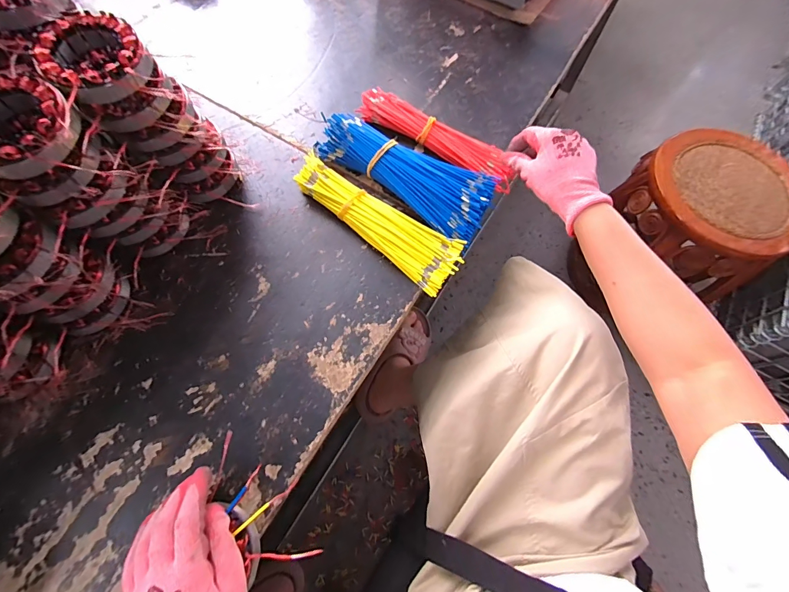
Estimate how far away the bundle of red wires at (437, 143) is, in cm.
52.1
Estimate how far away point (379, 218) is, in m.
0.462
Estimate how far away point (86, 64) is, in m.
0.321
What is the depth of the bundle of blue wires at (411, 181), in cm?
49.6
